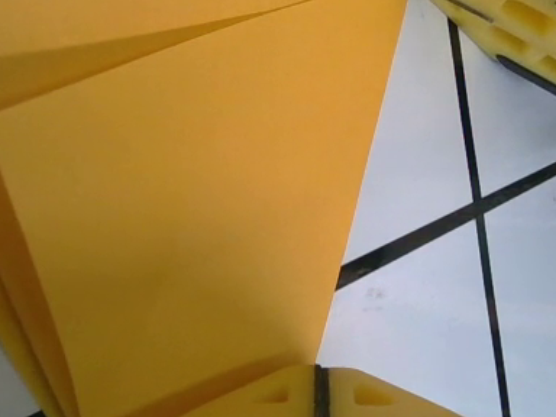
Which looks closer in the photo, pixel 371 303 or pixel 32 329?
pixel 32 329

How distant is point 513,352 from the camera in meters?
0.147

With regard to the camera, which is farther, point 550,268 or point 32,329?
point 550,268

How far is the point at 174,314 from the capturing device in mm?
83

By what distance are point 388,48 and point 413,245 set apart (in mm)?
41

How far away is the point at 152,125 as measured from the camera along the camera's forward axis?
0.258 feet

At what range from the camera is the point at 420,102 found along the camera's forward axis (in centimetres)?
12.0

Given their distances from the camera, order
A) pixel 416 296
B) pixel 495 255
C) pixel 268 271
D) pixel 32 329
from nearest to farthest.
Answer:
pixel 32 329
pixel 268 271
pixel 416 296
pixel 495 255

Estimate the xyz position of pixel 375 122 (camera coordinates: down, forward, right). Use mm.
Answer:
(-17, 111, 19)

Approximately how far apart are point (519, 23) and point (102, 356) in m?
0.092

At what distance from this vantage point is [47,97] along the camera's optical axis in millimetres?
69

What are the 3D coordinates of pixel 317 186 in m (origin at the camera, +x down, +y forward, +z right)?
(-0.004, 0.100, 0.007)

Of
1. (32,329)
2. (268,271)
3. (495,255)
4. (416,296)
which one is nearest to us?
(32,329)

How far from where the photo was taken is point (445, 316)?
127 millimetres

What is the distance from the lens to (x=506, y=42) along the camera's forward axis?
121mm

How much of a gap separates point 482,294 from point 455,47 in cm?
6.0

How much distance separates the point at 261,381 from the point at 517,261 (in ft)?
0.300

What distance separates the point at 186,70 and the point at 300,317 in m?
0.045

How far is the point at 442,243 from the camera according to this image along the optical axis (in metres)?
0.126

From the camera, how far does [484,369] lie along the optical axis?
13.8 cm

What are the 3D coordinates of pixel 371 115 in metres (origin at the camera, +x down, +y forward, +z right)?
(-0.018, 0.110, 0.018)

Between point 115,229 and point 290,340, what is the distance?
0.122 ft
